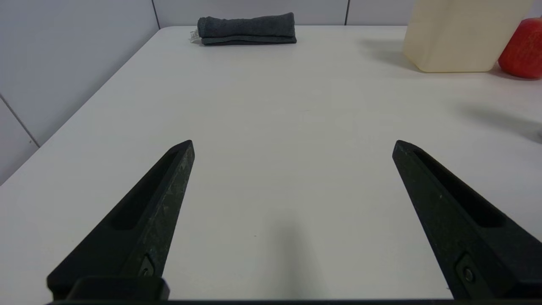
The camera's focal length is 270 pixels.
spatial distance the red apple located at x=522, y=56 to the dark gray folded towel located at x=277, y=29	14.4in
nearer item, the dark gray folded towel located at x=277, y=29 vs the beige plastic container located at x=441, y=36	the beige plastic container
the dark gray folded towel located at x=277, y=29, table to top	1.4in
